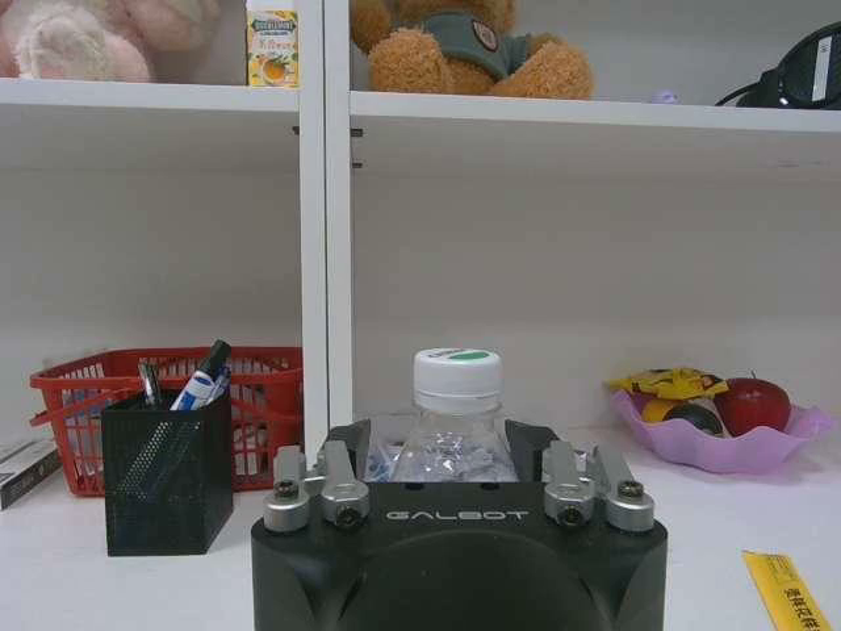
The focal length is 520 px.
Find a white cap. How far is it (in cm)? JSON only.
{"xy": [456, 380], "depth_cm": 17.3}
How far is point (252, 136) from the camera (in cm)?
45.7
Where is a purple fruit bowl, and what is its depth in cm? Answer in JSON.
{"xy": [676, 439], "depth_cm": 53.3}
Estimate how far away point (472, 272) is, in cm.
65.7
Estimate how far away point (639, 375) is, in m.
0.64
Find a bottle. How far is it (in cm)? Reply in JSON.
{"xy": [454, 443], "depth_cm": 17.7}
